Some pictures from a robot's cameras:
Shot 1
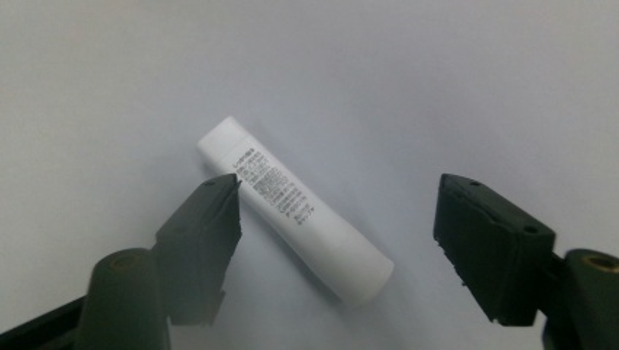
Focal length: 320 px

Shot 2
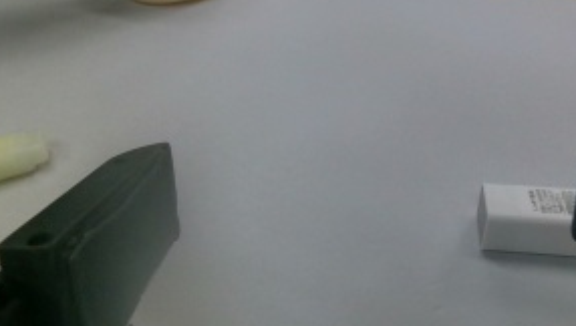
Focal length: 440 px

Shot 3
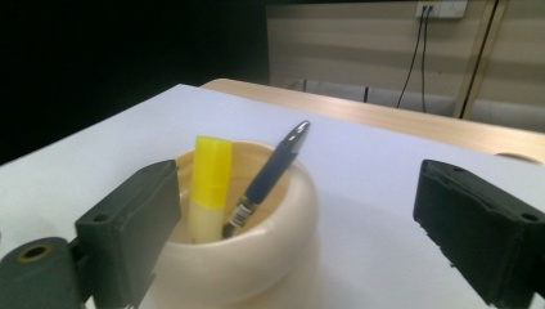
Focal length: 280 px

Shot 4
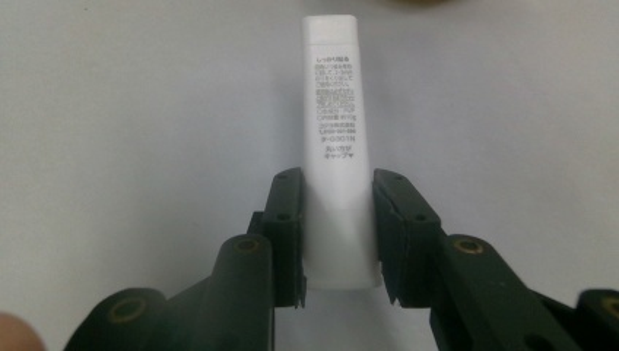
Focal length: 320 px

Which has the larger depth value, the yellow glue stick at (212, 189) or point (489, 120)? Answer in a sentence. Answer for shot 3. Point (489, 120) lies farther out.
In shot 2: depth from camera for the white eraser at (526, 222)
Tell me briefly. 14.8 centimetres.
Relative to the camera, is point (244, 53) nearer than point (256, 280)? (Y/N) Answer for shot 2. N.
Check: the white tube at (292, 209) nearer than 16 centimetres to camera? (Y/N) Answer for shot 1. Y.
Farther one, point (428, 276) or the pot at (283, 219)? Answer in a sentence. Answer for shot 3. The more distant is point (428, 276).
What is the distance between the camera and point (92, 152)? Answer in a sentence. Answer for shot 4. The camera is 13.3 centimetres from point (92, 152).
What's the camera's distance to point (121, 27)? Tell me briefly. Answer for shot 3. Estimated at 71.6 centimetres.
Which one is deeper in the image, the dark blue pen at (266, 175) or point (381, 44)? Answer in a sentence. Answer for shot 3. It's point (381, 44).
